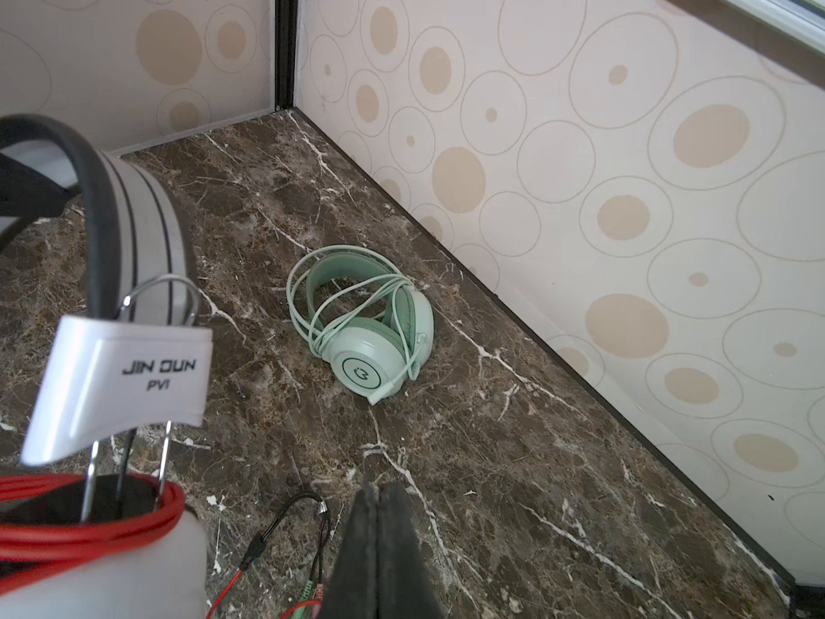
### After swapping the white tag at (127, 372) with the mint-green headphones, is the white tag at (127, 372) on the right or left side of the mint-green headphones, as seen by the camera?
right

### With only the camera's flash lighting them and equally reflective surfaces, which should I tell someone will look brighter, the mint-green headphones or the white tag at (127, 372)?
the white tag

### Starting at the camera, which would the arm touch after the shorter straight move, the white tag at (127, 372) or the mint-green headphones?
the white tag

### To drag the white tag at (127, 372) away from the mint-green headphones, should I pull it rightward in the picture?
no

